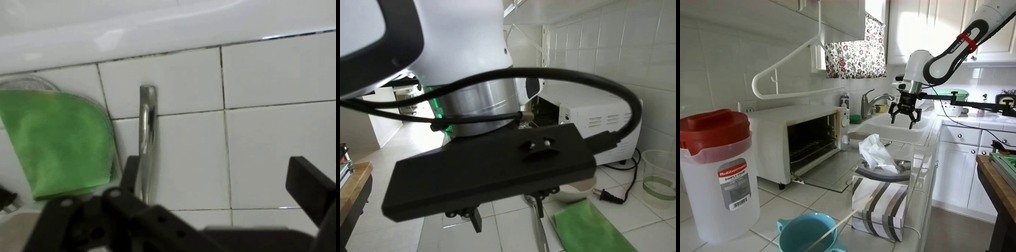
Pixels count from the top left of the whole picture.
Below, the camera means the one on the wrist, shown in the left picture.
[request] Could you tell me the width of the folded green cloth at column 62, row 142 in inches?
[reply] 4 inches
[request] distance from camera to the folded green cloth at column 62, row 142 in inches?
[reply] 10 inches
